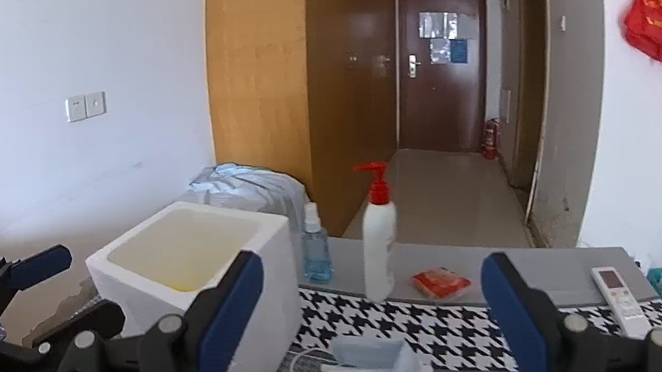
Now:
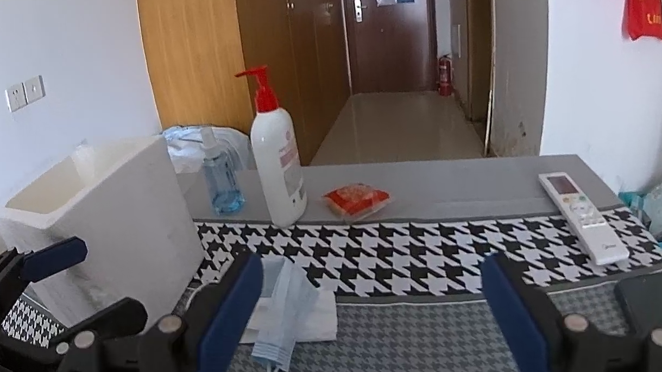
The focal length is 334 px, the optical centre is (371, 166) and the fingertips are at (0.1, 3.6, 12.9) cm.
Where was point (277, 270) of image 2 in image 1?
[396, 350]
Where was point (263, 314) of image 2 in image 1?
out of view
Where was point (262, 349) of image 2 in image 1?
out of view
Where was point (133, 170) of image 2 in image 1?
[267, 253]
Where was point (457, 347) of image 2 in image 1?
out of view
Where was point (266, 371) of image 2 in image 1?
out of view
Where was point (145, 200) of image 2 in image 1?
[270, 276]
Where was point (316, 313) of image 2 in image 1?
out of view
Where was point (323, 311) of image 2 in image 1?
out of view
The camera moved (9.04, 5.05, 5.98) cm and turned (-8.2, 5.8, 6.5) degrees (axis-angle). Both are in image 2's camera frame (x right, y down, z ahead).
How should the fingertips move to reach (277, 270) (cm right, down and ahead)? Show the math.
Match in image 1: (396, 350)
Lens distortion: too large to triangulate
Depth: about 26.9 cm
Right of the camera: about -8.1 cm
Down from the camera: about 8.9 cm
Offset = (right, down, depth) - fingertips = (-8.1, 8.9, 26.9) - (0.1, 3.6, 12.9) = (-8.2, 5.3, 14.0) cm
Would the fingertips close on that exact spot? no
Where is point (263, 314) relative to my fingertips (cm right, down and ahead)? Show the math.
Match in image 1: out of view, so can't triangulate
Depth: about 26.1 cm
Right of the camera: about -9.5 cm
Down from the camera: about 13.0 cm
Offset = (right, down, depth) - fingertips = (-9.5, 13.0, 26.1) - (0.1, 3.6, 12.9) = (-9.6, 9.4, 13.2) cm
Would the fingertips close on that exact spot? no
